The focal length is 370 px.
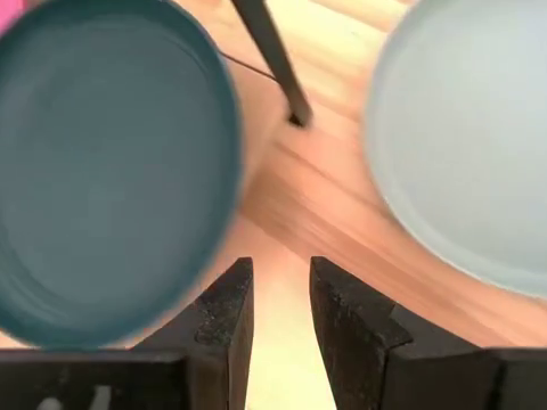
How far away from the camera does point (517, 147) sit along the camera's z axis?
0.712 feet

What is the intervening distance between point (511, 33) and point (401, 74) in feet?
0.210

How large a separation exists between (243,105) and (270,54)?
5.7 cm

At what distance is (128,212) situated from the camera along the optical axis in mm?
195

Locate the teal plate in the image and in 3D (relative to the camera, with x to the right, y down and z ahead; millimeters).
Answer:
[88, 171], at (-105, -19, 203)

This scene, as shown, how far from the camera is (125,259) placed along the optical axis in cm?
19.1

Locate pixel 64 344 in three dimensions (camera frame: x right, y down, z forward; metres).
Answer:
(-0.106, 0.070, 0.179)

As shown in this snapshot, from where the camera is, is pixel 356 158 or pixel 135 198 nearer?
pixel 135 198

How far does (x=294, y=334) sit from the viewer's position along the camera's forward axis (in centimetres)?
23.2

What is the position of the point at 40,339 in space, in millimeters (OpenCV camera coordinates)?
(-119, 69, 180)

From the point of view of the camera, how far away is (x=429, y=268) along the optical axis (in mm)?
221

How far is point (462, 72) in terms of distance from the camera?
229mm

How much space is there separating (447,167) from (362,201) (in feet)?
0.169

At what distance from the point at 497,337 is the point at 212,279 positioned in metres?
0.171

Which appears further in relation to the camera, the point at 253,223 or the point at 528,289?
the point at 253,223

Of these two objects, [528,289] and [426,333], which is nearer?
[426,333]

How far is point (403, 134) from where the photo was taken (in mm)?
231

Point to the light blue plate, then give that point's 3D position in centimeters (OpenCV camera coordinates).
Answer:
[504,137], at (13.2, -3.9, 21.9)

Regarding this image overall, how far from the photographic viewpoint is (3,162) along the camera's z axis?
0.214 metres
